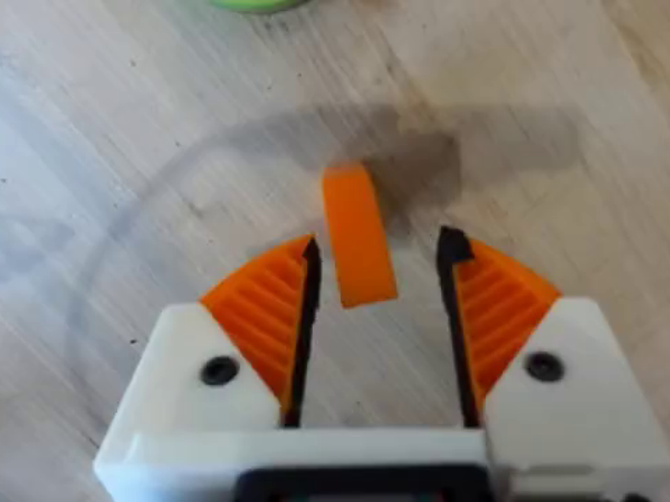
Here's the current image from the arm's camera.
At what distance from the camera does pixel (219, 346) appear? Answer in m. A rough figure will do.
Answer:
0.15 metres
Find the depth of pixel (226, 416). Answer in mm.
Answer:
123 millimetres
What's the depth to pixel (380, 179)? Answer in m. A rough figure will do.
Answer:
0.25 metres
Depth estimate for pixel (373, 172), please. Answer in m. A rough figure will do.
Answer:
0.25 metres
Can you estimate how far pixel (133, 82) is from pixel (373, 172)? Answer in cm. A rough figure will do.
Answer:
12 centimetres
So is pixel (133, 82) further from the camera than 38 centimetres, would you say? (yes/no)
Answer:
No
